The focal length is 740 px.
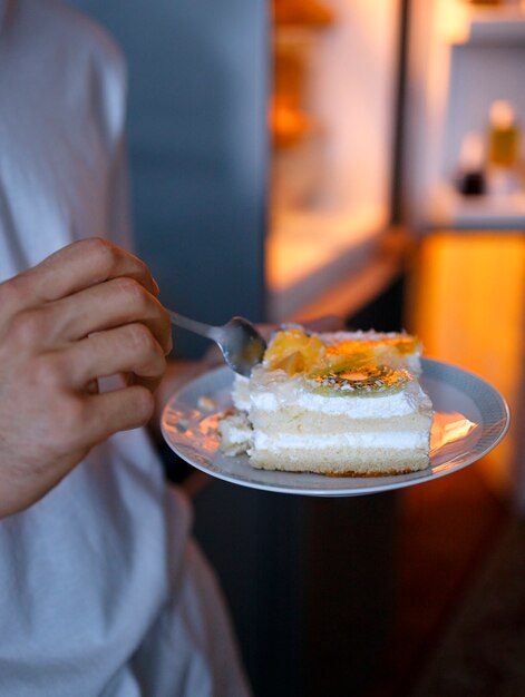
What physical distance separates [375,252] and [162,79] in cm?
90

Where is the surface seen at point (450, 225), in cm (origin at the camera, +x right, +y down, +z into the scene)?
(54, -35, 213)

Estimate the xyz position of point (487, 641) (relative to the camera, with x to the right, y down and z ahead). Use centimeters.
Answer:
(55, 72, 181)

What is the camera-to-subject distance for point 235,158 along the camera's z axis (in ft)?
3.98

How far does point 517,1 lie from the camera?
81.7 inches

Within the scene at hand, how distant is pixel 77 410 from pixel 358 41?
1693 mm

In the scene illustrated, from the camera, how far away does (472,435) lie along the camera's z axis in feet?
1.89

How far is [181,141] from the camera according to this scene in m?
1.25

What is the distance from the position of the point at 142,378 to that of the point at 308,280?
0.96m

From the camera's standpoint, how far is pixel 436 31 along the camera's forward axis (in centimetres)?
206

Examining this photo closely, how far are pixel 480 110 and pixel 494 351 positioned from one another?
0.75 m

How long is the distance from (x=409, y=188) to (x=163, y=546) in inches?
67.4

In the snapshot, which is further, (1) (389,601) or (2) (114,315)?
(1) (389,601)

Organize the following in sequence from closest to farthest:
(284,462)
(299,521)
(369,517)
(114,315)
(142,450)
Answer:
1. (114,315)
2. (284,462)
3. (142,450)
4. (299,521)
5. (369,517)

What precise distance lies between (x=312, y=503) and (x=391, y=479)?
83cm

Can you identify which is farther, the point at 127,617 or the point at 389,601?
the point at 389,601

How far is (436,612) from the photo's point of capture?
1924 mm

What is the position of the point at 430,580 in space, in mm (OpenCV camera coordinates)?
(466, 643, 2051)

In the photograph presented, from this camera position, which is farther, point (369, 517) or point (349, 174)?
point (349, 174)

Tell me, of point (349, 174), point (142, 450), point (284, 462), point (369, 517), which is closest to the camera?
point (284, 462)

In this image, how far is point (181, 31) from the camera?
120cm

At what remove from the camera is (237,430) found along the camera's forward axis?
24.0 inches

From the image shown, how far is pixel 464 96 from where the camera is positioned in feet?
7.41
